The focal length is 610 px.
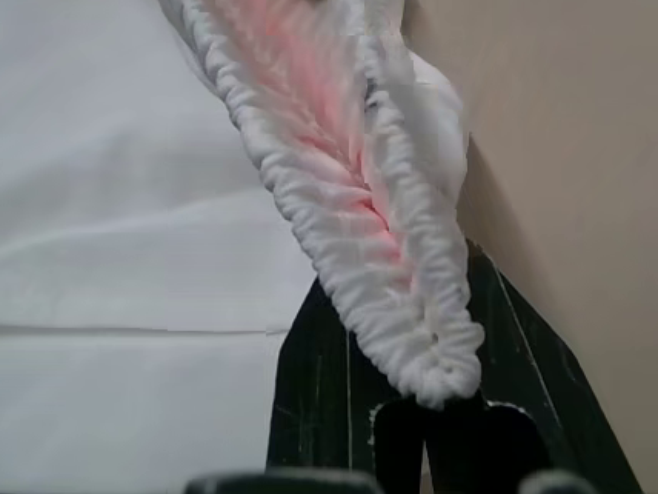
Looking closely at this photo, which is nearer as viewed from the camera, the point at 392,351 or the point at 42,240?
the point at 392,351

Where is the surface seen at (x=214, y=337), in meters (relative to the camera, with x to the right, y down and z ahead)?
(-0.025, 0.020, 0.136)

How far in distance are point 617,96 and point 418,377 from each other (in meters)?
0.116

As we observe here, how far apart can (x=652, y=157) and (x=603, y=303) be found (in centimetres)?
3.9

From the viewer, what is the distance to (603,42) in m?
0.150

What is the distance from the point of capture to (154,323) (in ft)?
0.464

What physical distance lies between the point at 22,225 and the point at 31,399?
48 millimetres

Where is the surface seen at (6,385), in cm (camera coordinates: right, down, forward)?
(-7.2, 3.1, 14.3)

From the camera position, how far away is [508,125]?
0.145 metres

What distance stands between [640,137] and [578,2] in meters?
0.042

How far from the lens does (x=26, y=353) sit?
0.145 metres

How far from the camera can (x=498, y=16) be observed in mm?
156

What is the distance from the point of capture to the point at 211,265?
0.465 ft

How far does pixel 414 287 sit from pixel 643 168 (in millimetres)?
98

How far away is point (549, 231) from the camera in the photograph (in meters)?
0.135

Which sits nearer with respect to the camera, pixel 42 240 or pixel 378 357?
pixel 378 357

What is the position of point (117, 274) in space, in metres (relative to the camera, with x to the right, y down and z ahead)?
(-0.049, 0.006, 0.147)

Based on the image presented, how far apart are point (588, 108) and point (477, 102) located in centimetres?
2.7

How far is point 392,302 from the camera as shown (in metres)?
0.065

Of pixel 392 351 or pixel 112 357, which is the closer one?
pixel 392 351

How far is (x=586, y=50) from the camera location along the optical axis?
150 millimetres
